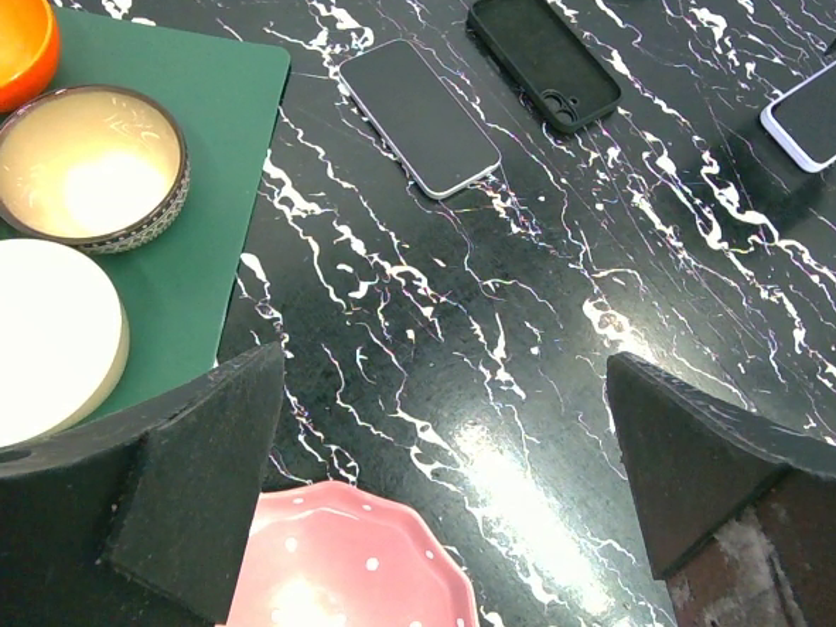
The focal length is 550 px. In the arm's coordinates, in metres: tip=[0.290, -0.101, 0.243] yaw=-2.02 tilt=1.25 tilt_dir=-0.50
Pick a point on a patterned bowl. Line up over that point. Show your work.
Patterned bowl: at (95, 177)
Where the gripper would land: (402, 451)
Gap right in the image ~ -0.214 m
Gap up in the image ~ 0.169 m
Image right, in the arm's axes = (cos(yaw), sin(yaw)) = (cos(-2.02), sin(-2.02)) = (-0.434, -0.901)
Image up, in the arm's axes = (-sin(yaw), cos(yaw)) = (0.901, -0.434)
Move = gap right * image right + gap up * image up = -0.214 * (-0.434, -0.901) + 0.169 * (0.901, -0.434) = (0.245, 0.119) m
Target = tip + move = (0.290, -0.101) + (0.245, 0.119) = (0.535, 0.018) m
Length of the move = sqrt(0.245**2 + 0.119**2) = 0.272 m
Lined up before moving (within 0.02 m)? 0.272 >= 0.02, so no
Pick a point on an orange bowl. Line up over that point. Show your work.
Orange bowl: at (30, 33)
Where the gripper would land: (402, 451)
Gap right in the image ~ -0.278 m
Gap up in the image ~ 0.275 m
Image right, in the arm's axes = (cos(yaw), sin(yaw)) = (cos(-2.02), sin(-2.02)) = (-0.434, -0.901)
Image up, in the arm's axes = (-sin(yaw), cos(yaw)) = (0.901, -0.434)
Move = gap right * image right + gap up * image up = -0.278 * (-0.434, -0.901) + 0.275 * (0.901, -0.434) = (0.368, 0.131) m
Target = tip + move = (0.290, -0.101) + (0.368, 0.131) = (0.658, 0.030) m
Length of the move = sqrt(0.368**2 + 0.131**2) = 0.391 m
Lined up before moving (within 0.02 m)? 0.391 >= 0.02, so no
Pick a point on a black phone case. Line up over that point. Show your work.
Black phone case: at (526, 36)
Where the gripper would land: (402, 451)
Gap right in the image ~ 0.096 m
Gap up in the image ~ 0.364 m
Image right, in the arm's axes = (cos(yaw), sin(yaw)) = (cos(-2.02), sin(-2.02)) = (-0.434, -0.901)
Image up, in the arm's axes = (-sin(yaw), cos(yaw)) = (0.901, -0.434)
Move = gap right * image right + gap up * image up = 0.096 * (-0.434, -0.901) + 0.364 * (0.901, -0.434) = (0.286, -0.244) m
Target = tip + move = (0.290, -0.101) + (0.286, -0.244) = (0.576, -0.345) m
Length of the move = sqrt(0.286**2 + (-0.244)**2) = 0.376 m
Lined up before moving (within 0.02 m)? 0.376 >= 0.02, so no
